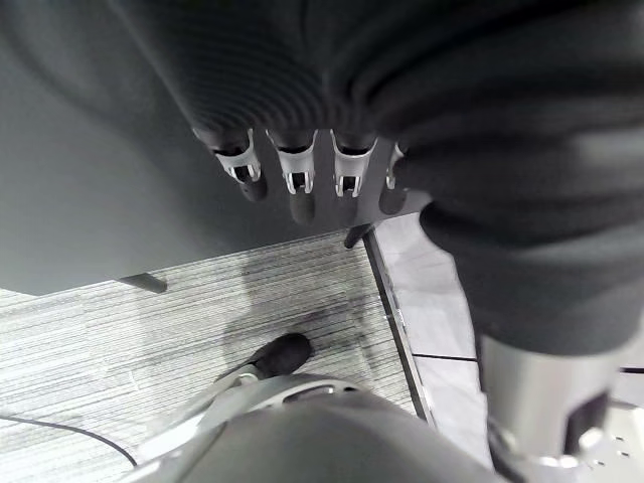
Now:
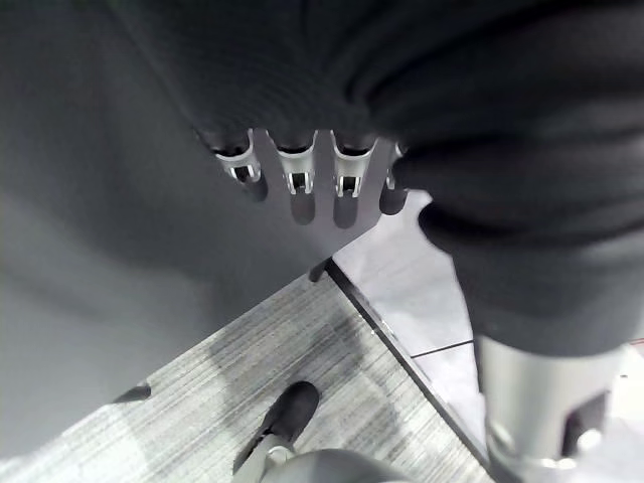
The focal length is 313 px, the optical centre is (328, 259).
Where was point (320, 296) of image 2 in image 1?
[348, 263]
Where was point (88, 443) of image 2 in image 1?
[100, 310]
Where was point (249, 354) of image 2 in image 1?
[261, 290]
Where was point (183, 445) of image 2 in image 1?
[178, 345]
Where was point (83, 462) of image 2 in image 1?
[91, 324]
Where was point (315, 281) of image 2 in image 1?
[349, 247]
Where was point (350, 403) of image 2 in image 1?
[337, 371]
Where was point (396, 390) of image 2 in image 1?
[385, 379]
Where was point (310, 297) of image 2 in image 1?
[338, 260]
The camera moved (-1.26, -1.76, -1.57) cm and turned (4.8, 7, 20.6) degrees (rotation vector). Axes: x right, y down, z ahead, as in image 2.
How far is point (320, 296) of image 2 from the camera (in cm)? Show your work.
In image 1: (348, 263)
Lens distortion: small
Without the rotation = (348, 263) rotated by (-4.8, -7, -20.6) degrees = (315, 288)
Disparity in y = 288 - 296 = -8 px, too small to triangulate
Depth by eye ≈ 68.0 cm
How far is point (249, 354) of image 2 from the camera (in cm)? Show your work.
In image 1: (261, 290)
Lens distortion: small
Without the rotation = (261, 290) rotated by (-4.8, -7, -20.6) degrees = (240, 347)
Disparity in x = 240 - 249 = -9 px, too small to triangulate
Depth by eye ≈ 62.3 cm
